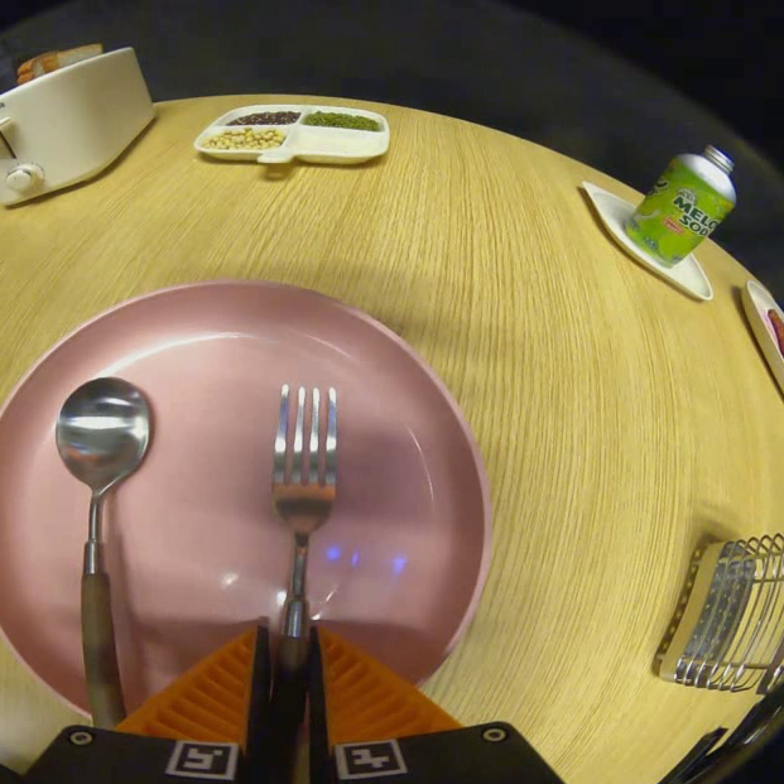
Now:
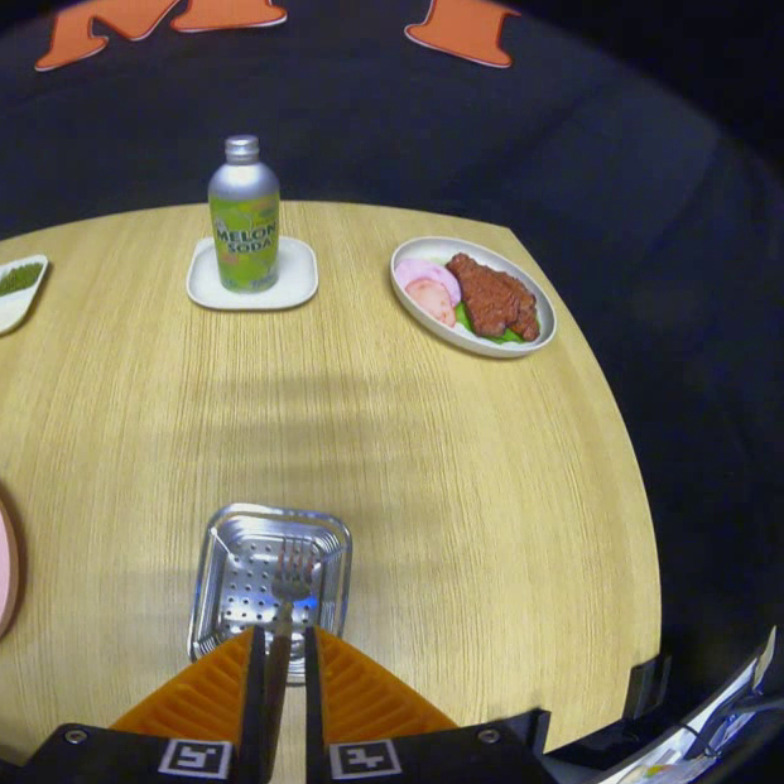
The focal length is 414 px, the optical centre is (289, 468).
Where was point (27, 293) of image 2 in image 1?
[371, 135]
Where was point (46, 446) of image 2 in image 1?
[475, 336]
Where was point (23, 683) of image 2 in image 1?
hidden
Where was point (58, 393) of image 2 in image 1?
[479, 267]
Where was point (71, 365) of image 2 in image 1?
[487, 240]
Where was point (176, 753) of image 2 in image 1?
on the gripper
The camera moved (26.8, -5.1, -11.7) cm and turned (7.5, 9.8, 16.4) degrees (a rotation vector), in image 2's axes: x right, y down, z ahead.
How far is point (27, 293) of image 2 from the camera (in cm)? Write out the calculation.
Match in image 1: (371, 135)
Lens distortion: too large to triangulate
Depth ≈ 39.9 cm
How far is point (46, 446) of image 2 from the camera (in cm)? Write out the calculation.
Match in image 1: (475, 336)
Lens distortion: too large to triangulate
Depth ≈ 33.7 cm
